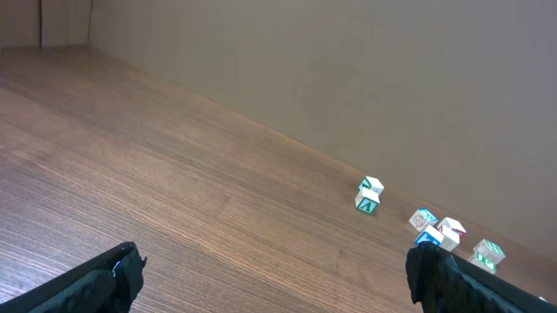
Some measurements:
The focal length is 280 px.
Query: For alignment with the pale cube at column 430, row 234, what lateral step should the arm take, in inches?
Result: 9.7in right
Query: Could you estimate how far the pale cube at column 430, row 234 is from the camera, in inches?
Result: 18.0in
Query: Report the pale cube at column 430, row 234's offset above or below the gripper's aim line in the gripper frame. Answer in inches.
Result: 9.5in down
